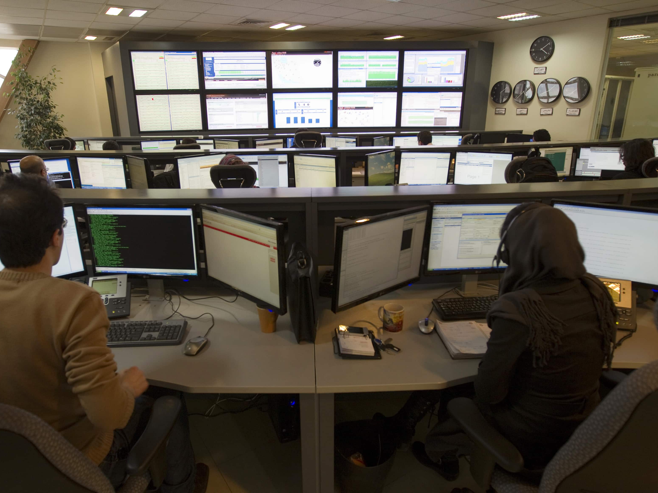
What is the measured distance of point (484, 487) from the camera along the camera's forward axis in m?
1.19

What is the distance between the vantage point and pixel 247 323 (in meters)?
1.59

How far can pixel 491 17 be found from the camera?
22.3 feet

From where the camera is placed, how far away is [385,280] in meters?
1.63

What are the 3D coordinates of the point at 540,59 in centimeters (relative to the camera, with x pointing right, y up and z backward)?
(381, 339, -746)

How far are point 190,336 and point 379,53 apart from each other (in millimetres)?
7425

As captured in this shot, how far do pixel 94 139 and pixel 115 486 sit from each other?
22.7 feet

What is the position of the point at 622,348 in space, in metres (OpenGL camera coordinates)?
(1.01, -0.35, -1.43)

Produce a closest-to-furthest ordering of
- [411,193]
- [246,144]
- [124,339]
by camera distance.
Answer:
[124,339], [411,193], [246,144]

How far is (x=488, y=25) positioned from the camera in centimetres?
763

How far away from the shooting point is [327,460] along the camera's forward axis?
1391 millimetres

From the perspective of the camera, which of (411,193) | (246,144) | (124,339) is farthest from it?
(246,144)

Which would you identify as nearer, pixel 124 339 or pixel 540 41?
pixel 124 339

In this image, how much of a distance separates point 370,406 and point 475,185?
4.07 ft

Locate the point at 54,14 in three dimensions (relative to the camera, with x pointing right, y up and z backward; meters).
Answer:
(-3.84, 3.25, -5.50)

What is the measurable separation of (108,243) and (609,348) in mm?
1794

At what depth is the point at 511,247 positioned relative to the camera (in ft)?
3.95

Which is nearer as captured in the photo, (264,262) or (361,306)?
(264,262)

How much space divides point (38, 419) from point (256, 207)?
113cm

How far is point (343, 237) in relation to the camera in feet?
4.57

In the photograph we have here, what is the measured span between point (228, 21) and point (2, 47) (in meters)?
4.80

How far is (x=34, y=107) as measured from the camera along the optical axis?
7014 mm

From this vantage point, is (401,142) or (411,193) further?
(401,142)
